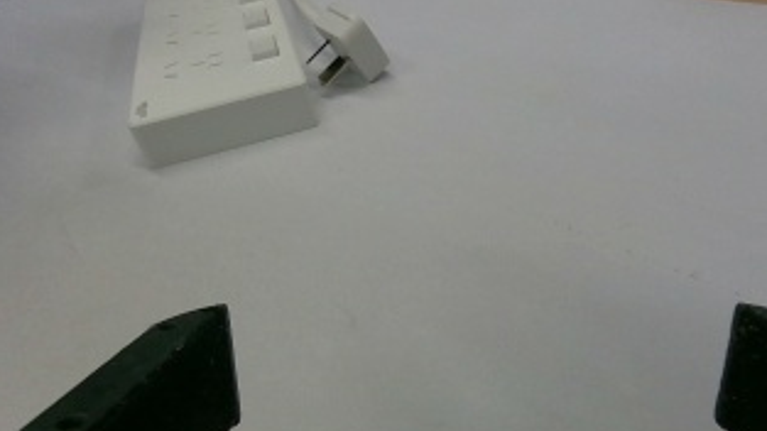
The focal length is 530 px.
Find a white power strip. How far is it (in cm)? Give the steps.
Position in the image: (221, 94)
Edge pixels: (132, 86), (292, 45)
Size in the image = sqrt((292 - 132)**2 + (86 - 45)**2) = 165 px
Physical size ~ 8.3 cm
Distance from the camera = focal length * physical size / size in the image = 530 * 8.3 / 165 = 26.7 cm
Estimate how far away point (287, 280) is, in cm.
20.1
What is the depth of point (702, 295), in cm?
17.7
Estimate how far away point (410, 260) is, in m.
0.201
